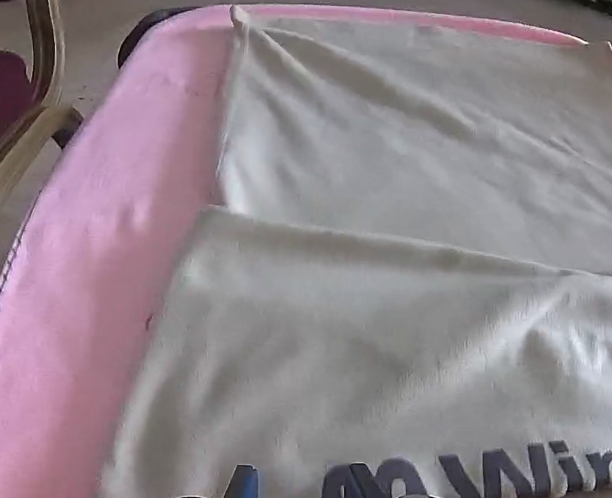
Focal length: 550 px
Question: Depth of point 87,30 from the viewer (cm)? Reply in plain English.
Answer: The z-distance from the camera to point 87,30 is 155.8 centimetres.

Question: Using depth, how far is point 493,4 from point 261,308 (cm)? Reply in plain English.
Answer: A straight line from point 493,4 to point 261,308 would be 202.7 centimetres long.

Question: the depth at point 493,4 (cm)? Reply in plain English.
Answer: Relative to the camera, point 493,4 sits at a depth of 186.0 centimetres.

